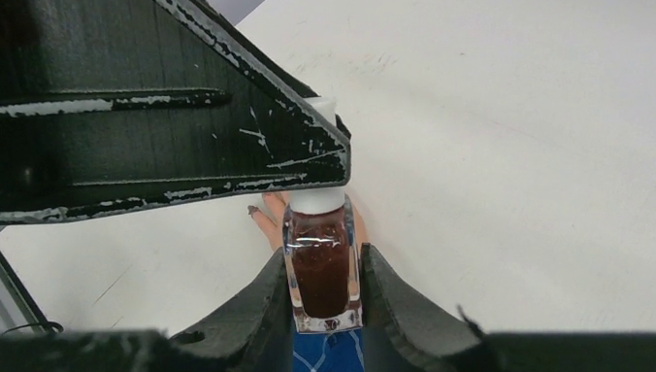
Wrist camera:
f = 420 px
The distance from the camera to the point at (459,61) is 0.50 metres.
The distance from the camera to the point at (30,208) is 0.09 metres.
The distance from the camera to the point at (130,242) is 0.47 metres.
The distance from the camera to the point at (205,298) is 0.40 metres.
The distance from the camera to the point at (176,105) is 0.10 metres.
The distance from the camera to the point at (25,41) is 0.09 metres.
